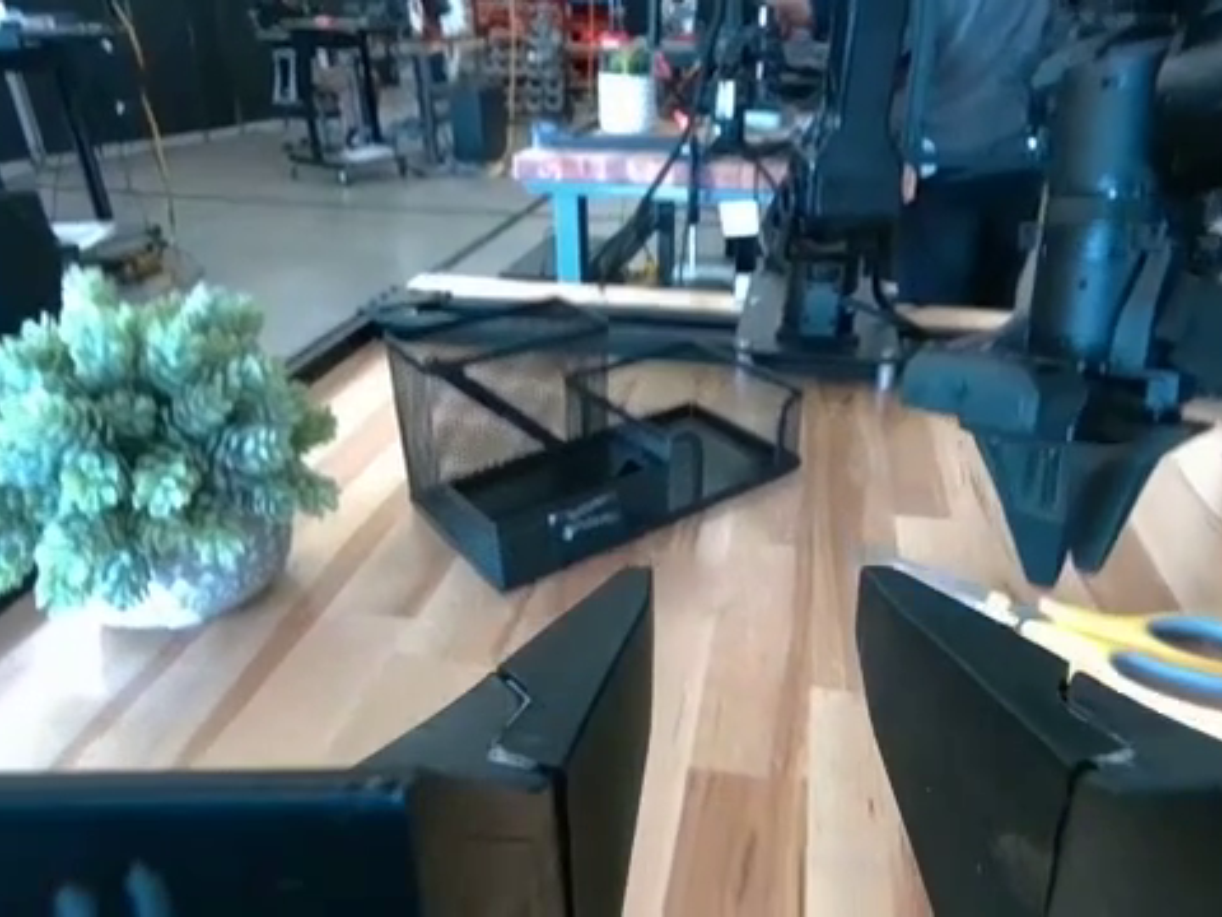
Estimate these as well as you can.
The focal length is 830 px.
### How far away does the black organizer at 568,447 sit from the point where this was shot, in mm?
465 millimeters.

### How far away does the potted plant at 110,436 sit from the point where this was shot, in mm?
295 millimeters.

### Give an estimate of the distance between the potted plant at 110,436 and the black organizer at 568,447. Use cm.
22.0 centimeters.

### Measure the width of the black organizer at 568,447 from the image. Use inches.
4.9 inches.

